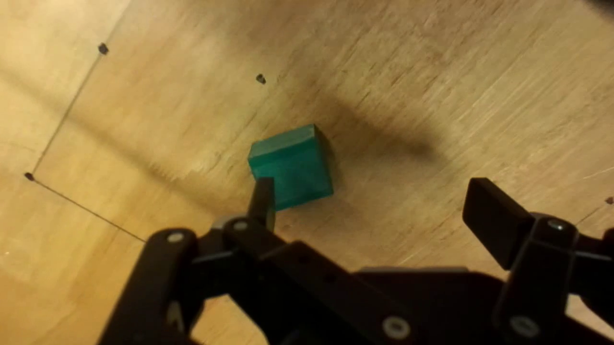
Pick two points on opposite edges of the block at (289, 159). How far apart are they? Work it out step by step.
True size ≈ 4.4 cm
Opposite edges: (281, 133), (304, 203)
Apparent size = √((304 − 281)² + (203 − 133)²) = 74 px
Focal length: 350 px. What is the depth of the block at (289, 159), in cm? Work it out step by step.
Distance from the camera = focal length × true size / apparent size = 350 × 4.4 / 74 = 20.8 cm
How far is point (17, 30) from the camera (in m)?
0.202
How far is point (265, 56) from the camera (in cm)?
20.3
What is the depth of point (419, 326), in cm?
7.3
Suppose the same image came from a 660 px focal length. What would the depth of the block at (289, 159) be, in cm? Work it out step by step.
Distance from the camera = focal length × true size / apparent size = 660 × 4.4 / 74 = 39.2 cm
